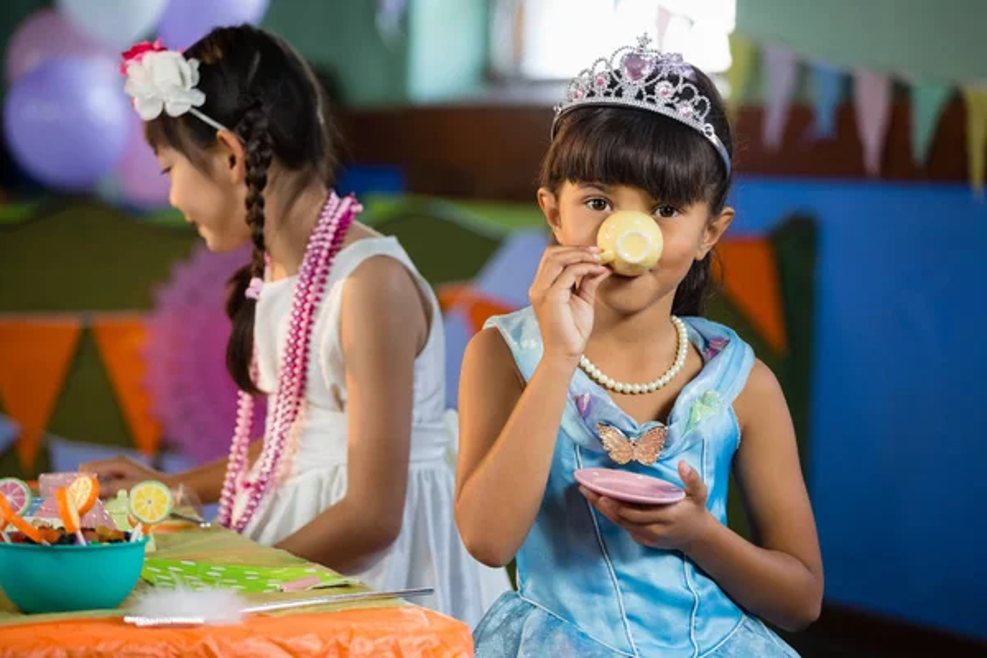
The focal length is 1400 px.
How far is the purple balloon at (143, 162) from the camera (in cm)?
515.2
